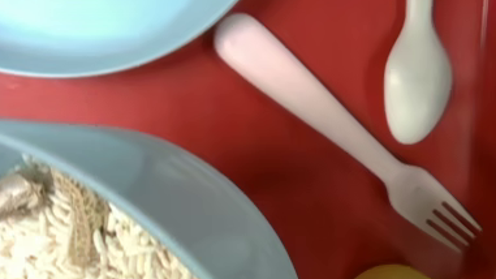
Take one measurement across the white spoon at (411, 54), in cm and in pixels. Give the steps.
Actual span ~ 2.6 cm
Opposite edges: (389, 54), (445, 54)
Apparent span = 445 - 389 = 56 px
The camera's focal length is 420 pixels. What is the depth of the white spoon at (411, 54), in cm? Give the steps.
Distance = focal length * actual span / apparent span = 420 * 2.6 / 56 = 19.5 cm
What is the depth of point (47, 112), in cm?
17.5
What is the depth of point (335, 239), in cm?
21.6
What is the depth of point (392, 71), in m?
0.191
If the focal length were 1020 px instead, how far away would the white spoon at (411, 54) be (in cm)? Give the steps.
Distance = focal length * actual span / apparent span = 1020 * 2.6 / 56 = 47.4 cm
